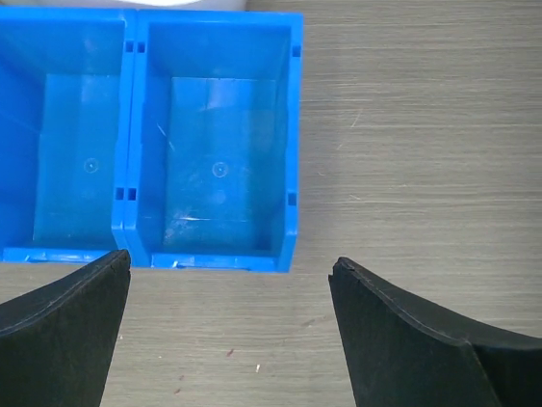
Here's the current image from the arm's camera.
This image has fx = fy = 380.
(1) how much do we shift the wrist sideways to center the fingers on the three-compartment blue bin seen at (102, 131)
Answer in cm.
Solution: left: 15.5 centimeters
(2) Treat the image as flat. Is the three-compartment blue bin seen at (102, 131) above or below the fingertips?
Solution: above
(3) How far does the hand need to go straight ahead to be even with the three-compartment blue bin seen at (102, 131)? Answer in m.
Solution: roughly 0.280 meters
